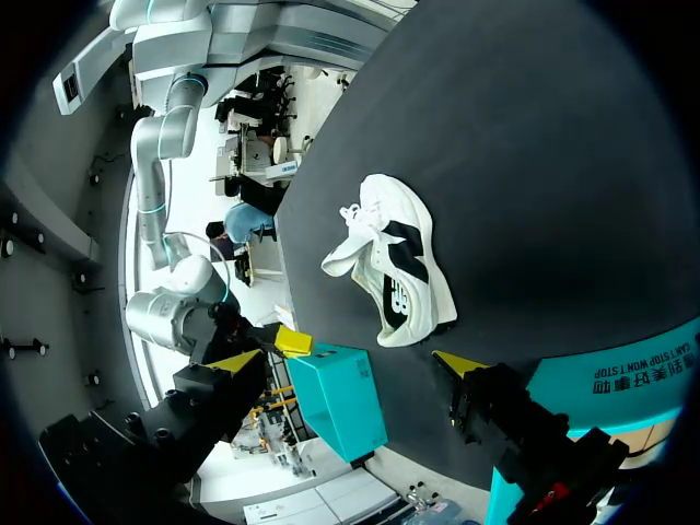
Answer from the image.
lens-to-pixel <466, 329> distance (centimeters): 30.7
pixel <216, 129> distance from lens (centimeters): 320.9
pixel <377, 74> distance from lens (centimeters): 36.7
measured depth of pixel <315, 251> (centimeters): 75.3
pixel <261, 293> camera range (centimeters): 309.1
